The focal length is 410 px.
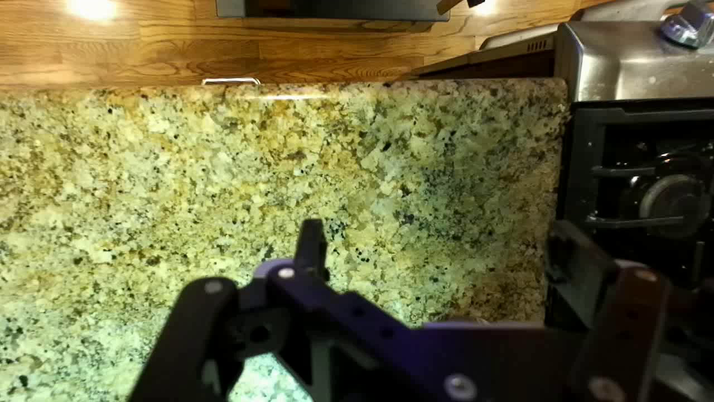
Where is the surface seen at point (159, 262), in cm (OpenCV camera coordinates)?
(-22.3, 6.7, 45.6)

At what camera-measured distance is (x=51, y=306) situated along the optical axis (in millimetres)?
459

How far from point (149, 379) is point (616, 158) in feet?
1.660

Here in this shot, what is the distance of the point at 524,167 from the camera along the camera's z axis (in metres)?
0.466

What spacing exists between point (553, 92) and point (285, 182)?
306mm

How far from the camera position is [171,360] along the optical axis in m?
0.083

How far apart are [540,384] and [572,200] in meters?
0.441

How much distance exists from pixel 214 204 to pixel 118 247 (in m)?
0.116

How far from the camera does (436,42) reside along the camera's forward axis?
1.391m

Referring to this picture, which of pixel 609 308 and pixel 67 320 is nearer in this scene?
pixel 609 308

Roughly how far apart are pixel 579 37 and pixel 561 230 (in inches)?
14.78

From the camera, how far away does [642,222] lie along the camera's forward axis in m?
0.467

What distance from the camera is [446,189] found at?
0.465 metres

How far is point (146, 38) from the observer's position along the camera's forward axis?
128.9 centimetres

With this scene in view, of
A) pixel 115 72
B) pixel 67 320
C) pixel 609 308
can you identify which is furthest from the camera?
pixel 115 72

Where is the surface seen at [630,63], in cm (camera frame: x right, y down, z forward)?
(28.3, -14.5, 42.9)

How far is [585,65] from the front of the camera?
429 millimetres

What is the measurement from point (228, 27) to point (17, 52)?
2.115 ft

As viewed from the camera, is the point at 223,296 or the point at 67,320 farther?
the point at 67,320

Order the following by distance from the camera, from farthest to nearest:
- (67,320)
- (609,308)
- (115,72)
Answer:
(115,72) > (67,320) > (609,308)

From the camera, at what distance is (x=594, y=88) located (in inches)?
17.13

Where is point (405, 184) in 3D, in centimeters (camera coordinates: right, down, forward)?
(5.2, -2.0, 45.9)
